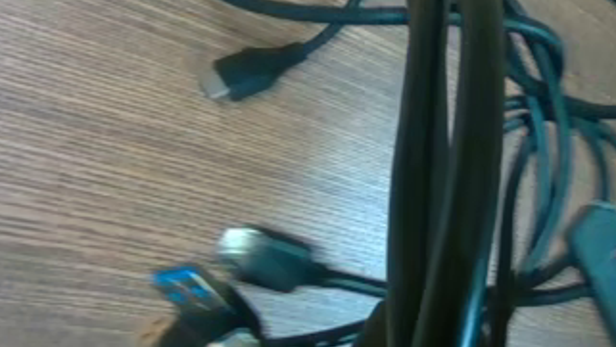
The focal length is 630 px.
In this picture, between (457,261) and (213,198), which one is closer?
(457,261)

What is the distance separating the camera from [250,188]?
0.318 meters

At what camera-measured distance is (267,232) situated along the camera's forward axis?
325 mm

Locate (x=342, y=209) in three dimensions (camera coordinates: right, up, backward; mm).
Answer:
(20, -19, -341)

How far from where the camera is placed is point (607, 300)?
186 millimetres

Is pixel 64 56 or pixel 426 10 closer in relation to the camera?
pixel 426 10

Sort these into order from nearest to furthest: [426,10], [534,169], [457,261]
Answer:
[457,261] < [426,10] < [534,169]

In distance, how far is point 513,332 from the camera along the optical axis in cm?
41.5

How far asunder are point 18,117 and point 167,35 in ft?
0.220

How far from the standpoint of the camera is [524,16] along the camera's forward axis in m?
0.368

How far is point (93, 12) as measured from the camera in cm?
27.4

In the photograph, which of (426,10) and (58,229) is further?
(58,229)

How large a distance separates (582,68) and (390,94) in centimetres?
15.7

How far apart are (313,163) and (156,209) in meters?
0.078

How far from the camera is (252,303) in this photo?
330mm

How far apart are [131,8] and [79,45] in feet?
0.084

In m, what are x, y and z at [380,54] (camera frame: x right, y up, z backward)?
(0.040, 0.065, -0.334)

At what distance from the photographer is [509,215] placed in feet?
1.258

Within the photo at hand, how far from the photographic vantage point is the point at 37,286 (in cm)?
28.7

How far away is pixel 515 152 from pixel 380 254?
10.7cm

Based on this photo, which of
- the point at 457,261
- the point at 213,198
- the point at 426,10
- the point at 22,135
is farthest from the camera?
the point at 213,198

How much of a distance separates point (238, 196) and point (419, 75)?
9.34 inches

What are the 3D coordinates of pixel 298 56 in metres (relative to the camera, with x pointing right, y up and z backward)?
(-0.004, 0.059, -0.313)
